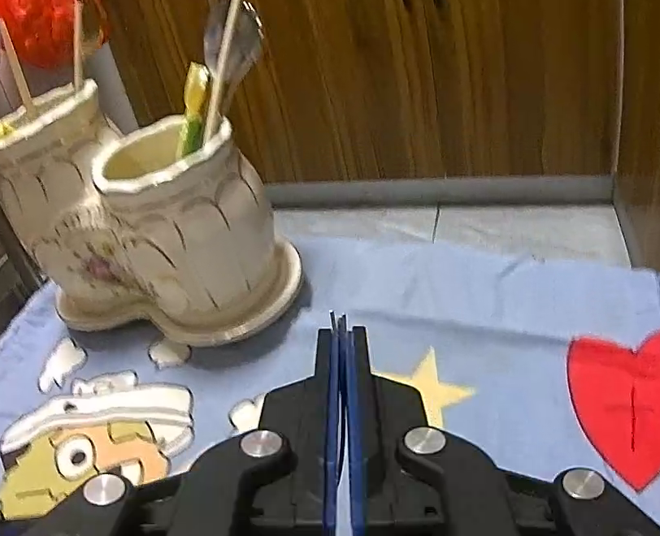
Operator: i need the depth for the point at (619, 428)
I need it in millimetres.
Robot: 195 millimetres
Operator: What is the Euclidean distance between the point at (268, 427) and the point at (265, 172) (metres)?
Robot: 1.245 metres
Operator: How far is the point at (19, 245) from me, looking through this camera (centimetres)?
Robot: 55.8 centimetres
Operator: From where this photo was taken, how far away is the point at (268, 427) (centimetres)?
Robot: 8.9 centimetres
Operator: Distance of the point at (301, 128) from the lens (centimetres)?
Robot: 117.1 centimetres
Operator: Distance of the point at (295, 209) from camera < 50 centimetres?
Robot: no
